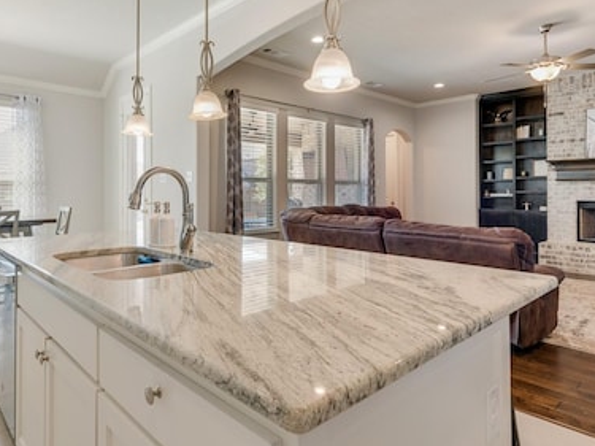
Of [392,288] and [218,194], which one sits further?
[218,194]

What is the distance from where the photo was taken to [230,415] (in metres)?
0.69

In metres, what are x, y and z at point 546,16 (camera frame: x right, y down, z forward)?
(2.45, -2.06, 4.12)

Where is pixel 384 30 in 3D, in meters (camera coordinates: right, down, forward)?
(0.95, -2.13, 4.47)

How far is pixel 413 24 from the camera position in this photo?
170 inches

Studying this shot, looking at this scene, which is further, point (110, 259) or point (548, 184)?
point (548, 184)

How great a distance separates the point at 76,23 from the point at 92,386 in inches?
171

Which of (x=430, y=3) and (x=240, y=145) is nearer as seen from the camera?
(x=430, y=3)

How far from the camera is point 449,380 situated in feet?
3.25

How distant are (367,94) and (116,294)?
6698mm

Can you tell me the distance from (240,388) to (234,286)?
0.60m

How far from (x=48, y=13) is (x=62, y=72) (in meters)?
1.70

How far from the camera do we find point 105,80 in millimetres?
5813

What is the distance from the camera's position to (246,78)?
516cm

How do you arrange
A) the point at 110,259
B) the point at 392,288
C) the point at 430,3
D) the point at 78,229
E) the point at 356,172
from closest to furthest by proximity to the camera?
the point at 392,288 → the point at 110,259 → the point at 430,3 → the point at 78,229 → the point at 356,172

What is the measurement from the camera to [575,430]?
225 centimetres

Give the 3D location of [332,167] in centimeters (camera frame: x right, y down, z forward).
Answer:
(52, -90, 648)

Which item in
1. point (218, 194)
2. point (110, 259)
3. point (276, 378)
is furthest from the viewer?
point (218, 194)

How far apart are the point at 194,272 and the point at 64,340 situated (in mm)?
455

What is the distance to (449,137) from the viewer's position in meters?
7.95

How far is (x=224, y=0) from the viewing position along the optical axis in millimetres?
3704

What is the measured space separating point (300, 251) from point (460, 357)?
941mm

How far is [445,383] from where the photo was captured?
3.19ft
